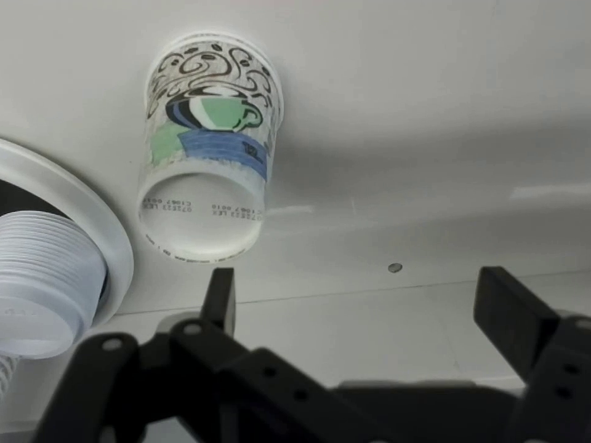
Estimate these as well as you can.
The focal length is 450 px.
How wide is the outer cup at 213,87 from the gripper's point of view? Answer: 2.5 inches.
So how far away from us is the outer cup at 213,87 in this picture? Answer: 9.3 inches.
